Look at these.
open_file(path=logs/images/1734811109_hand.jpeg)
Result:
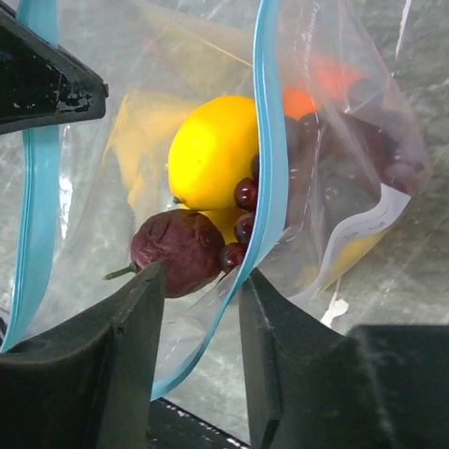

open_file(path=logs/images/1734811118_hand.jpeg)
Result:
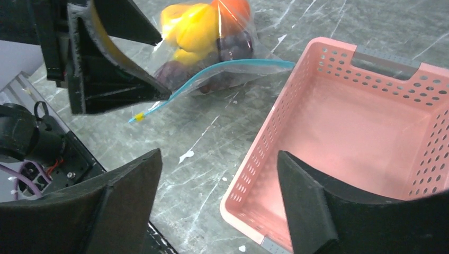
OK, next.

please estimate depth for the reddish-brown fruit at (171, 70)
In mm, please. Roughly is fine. Roughly 375 mm
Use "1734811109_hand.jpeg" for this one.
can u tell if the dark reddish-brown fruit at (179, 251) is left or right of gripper Left
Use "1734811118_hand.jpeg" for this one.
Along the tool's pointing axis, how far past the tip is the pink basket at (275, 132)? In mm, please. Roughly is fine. Roughly 143 mm
